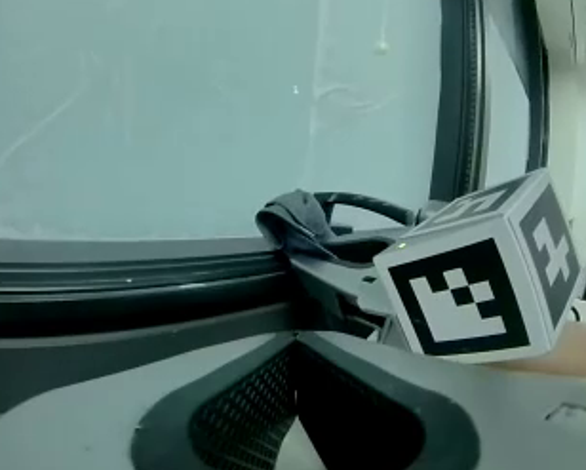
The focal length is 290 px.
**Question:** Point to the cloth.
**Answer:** [295, 221]

